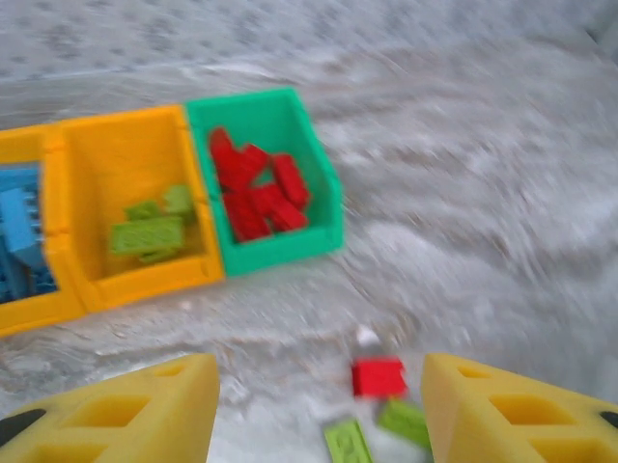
Which of point (604, 177) and point (134, 220) is the camera farther from?
point (604, 177)
So how far away from us is point (290, 297) in this picture, in millimetres? Roughly is fine. Just the number.
385
Compute the depth of the green bin near (281, 253) in camera coordinates. I need it in millimetres. Roughly is fine. Just the number.
367
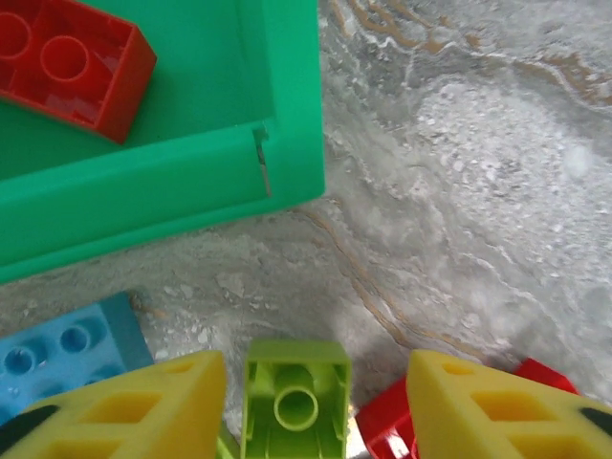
So how far away from us is the marbled tabletop near (478, 191) in this picture, in millimetres? Roughly is fine. Just the number.
139
Compute the depth of the red lego near (387, 426) in camera coordinates. I need it in millimetres. Roughly is fine. Just the number.
115
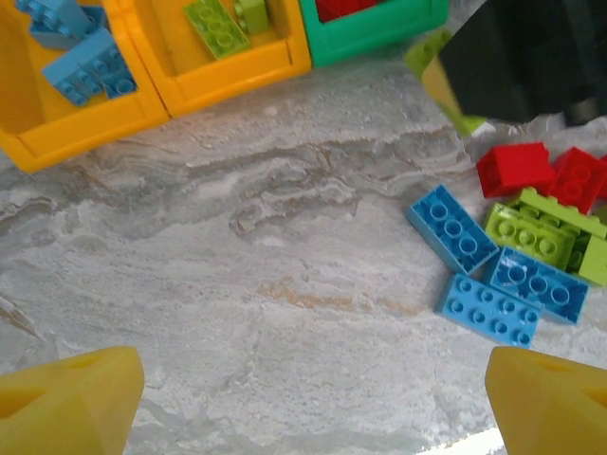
So how far away from us is the containers near (228, 81) in this picture, in millimetres? Roughly is fine. Just the number.
289
Compute the depth of the blue legos near (453, 227) in camera coordinates. I need it in millimetres. Roughly is fine. Just the number.
277
